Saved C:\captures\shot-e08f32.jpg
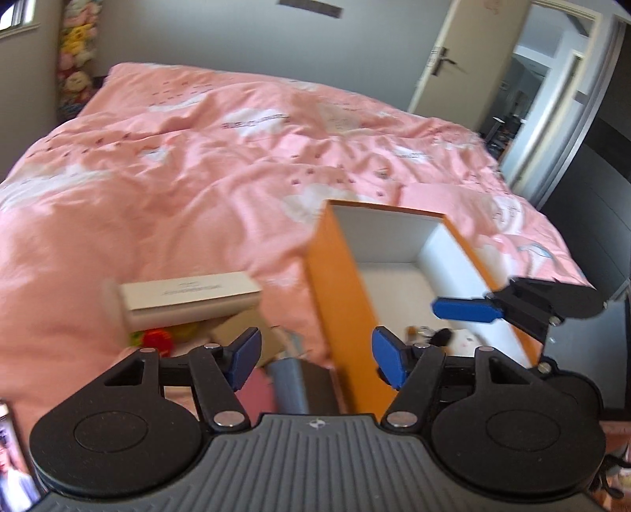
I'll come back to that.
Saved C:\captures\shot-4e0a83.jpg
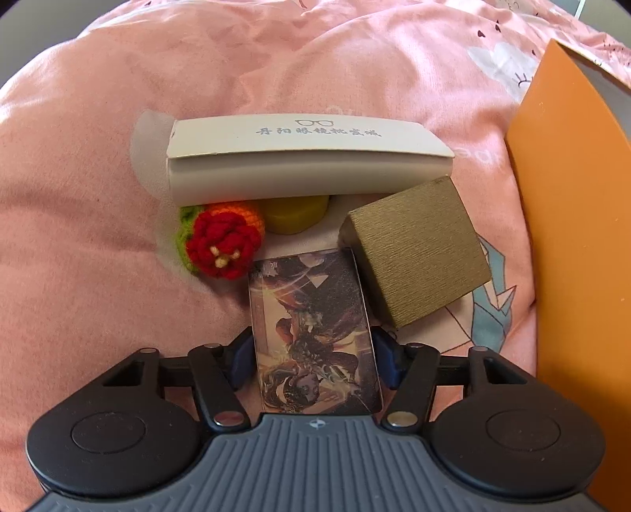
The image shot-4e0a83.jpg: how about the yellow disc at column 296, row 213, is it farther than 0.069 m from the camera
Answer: yes
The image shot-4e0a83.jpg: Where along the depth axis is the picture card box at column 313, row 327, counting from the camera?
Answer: Measured from the camera, the picture card box at column 313, row 327 is 0.135 m away.
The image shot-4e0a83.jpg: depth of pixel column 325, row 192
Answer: Measured from the camera, pixel column 325, row 192 is 0.149 m away.
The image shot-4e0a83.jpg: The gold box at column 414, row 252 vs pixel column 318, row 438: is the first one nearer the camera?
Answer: no
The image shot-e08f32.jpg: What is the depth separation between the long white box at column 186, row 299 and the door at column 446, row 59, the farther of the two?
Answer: The camera's distance to the door at column 446, row 59 is greater than its distance to the long white box at column 186, row 299 by 1.377 m.
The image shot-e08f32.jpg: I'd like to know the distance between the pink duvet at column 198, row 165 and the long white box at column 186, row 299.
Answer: The distance of the pink duvet at column 198, row 165 from the long white box at column 186, row 299 is about 0.315 m.
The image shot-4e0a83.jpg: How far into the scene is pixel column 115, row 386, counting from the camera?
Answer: The range from the camera to pixel column 115, row 386 is 0.069 m.
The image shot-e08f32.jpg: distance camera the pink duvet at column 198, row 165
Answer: The pink duvet at column 198, row 165 lies at roughly 0.491 m from the camera.
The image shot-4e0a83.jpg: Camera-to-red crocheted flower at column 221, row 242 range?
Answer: The z-distance from the camera to the red crocheted flower at column 221, row 242 is 0.131 m.
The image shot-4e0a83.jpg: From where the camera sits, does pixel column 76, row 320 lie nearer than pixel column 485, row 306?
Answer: yes
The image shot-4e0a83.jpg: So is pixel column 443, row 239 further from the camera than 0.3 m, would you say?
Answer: no
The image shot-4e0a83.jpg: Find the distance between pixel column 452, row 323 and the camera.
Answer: Pixel column 452, row 323 sits 0.161 m from the camera.
